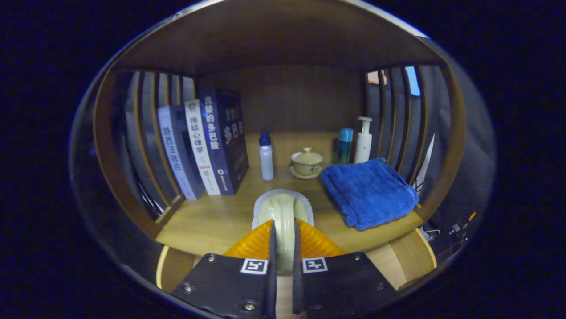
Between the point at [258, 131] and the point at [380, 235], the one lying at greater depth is the point at [258, 131].
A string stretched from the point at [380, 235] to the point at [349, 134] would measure 28.4 centimeters.
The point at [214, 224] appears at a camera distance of 22.1 centimeters.
